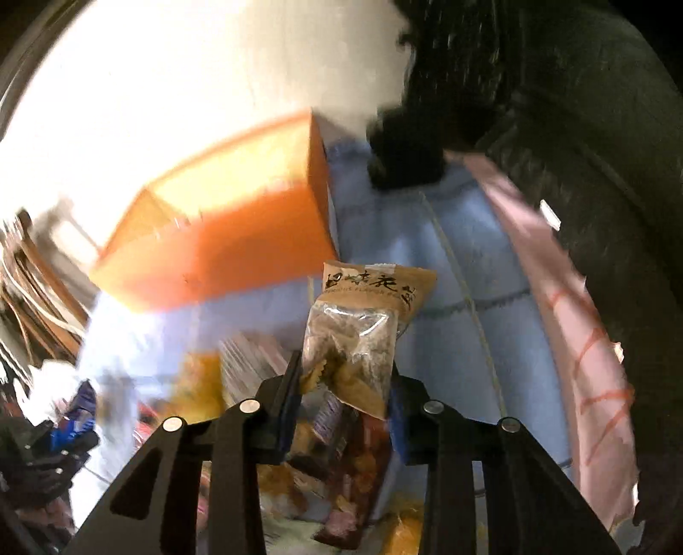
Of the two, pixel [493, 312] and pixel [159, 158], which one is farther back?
Pixel [159, 158]
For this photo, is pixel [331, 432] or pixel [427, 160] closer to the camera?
Pixel [331, 432]
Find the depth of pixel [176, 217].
41.0 centimetres
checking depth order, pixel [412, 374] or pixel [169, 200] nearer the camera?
Pixel [412, 374]
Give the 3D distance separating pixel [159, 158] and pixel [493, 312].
50.9 centimetres
